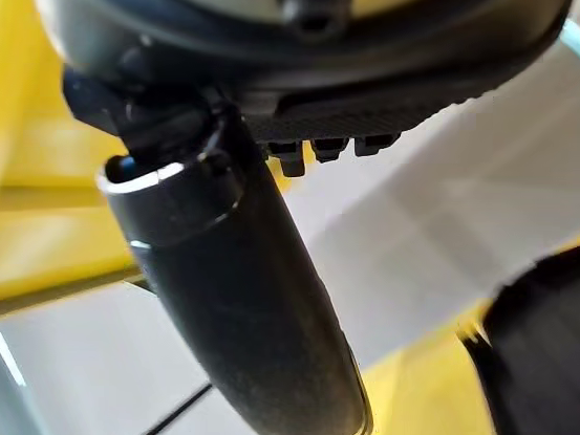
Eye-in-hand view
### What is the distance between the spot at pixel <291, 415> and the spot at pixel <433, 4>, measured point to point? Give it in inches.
about 4in

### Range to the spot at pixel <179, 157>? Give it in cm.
about 6cm

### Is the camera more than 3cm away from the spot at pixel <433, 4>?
yes

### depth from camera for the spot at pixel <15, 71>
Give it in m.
about 0.16m

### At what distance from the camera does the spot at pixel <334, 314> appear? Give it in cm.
about 8cm

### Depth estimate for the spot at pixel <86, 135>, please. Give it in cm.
about 22cm

